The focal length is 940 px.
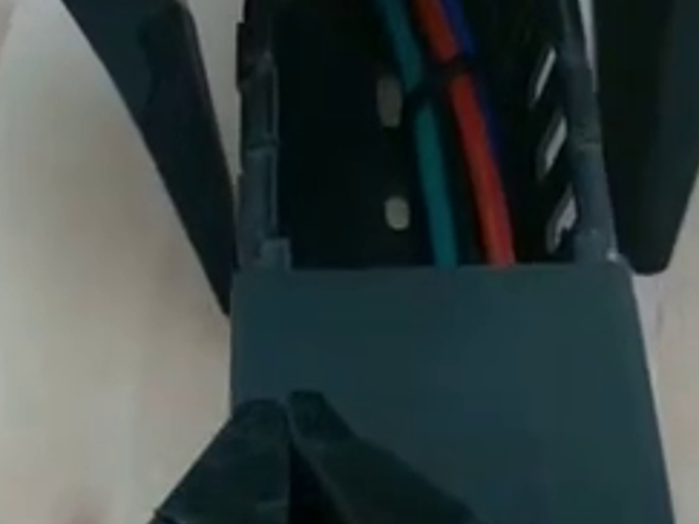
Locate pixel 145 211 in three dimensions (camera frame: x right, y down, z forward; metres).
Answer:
(-0.036, -0.009, 0.158)

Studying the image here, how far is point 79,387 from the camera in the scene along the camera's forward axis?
0.145 metres

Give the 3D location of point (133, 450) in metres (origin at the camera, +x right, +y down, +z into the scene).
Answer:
(-0.034, 0.030, 0.142)

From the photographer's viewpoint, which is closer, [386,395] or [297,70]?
[386,395]

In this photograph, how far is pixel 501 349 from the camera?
12.1cm

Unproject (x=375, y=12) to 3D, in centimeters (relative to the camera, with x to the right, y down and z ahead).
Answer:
(0.4, -4.1, 15.6)

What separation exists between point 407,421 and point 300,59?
6.4 centimetres

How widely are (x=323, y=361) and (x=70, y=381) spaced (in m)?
0.051

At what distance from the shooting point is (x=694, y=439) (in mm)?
153

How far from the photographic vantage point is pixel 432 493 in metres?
0.081

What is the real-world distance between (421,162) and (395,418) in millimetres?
44

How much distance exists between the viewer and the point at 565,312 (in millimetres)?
124

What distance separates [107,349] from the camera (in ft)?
0.485

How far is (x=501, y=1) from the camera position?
15.9 cm

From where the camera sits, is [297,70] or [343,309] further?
[297,70]

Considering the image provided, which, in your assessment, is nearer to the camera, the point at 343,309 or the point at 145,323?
the point at 343,309

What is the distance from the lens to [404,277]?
12.4 centimetres

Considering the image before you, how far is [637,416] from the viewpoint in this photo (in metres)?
0.120

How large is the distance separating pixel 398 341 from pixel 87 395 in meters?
0.055

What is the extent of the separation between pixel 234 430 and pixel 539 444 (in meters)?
0.041

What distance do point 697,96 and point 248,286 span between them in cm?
7.0
